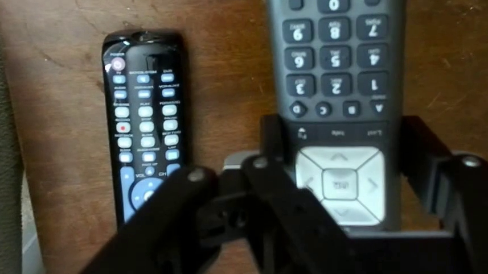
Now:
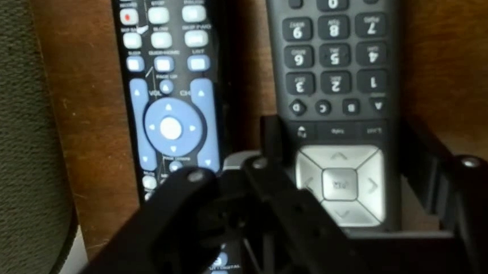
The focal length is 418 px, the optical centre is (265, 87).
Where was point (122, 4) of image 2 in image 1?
[118, 119]
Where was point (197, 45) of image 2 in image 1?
[172, 143]
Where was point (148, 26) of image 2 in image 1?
[139, 133]
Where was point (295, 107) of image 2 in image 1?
moved
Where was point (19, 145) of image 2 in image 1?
[4, 223]
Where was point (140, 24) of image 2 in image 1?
[132, 132]
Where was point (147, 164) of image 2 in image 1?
hidden
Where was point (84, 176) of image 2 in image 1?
[54, 240]
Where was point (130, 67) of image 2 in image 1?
[122, 159]
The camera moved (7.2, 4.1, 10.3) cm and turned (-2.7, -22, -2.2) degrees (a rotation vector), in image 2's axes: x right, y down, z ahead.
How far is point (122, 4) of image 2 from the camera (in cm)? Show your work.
Same point in image 1: (118, 119)
Lens distortion: small
With the camera's turn undone = (118, 119) rotated by (2.7, 22, 2.2) degrees = (284, 95)
Disparity in x = 284 - 122 = 162 px
Pixels from centre = 284 - 265 = 19 px
Depth = (focal length · move right - pixels from centre · move ahead) / disparity = (418 · 7.2 - 19 · 10.3) / 162 = (3009.6 - 195.7) / 162 = 2813.9 / 162 = 17.4 cm
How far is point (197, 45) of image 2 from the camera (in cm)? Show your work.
Same point in image 1: (172, 143)
Lens distortion: small
With the camera's turn undone = (172, 143) rotated by (2.7, 22, 2.2) degrees = (333, 122)
Disparity in x = 333 - 197 = 136 px
Pixels from centre = 333 - 265 = 68 px
Depth = (focal length · move right - pixels from centre · move ahead) / disparity = (418 · 7.2 - 68 · 10.3) / 136 = (3009.6 - 700.4) / 136 = 2309.2 / 136 = 17.0 cm
